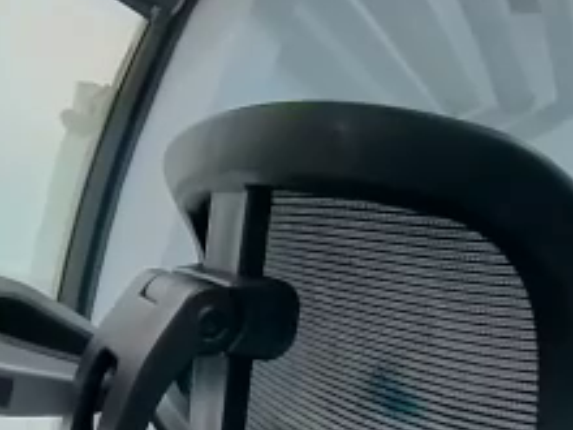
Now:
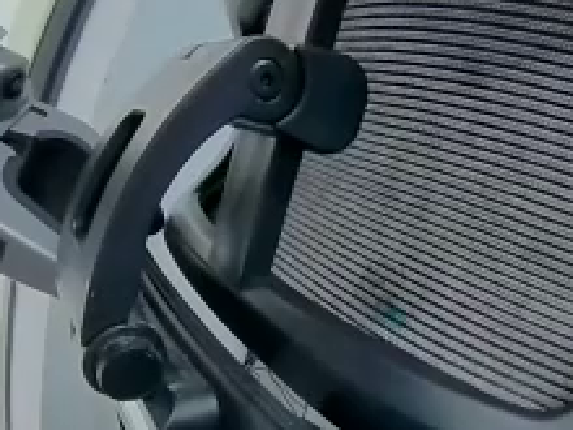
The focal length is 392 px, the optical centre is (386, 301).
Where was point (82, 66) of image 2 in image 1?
[115, 233]
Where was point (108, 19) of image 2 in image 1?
[137, 192]
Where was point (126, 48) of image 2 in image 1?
[166, 223]
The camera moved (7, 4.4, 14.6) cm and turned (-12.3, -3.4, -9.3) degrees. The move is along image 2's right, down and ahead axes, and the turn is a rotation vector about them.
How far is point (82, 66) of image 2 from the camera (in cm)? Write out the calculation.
Same point in image 1: (115, 233)
Lens distortion: too large to triangulate
Depth: about 52.4 cm
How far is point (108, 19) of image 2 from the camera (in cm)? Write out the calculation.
Same point in image 1: (137, 192)
Lens distortion: too large to triangulate
Depth: about 49.0 cm
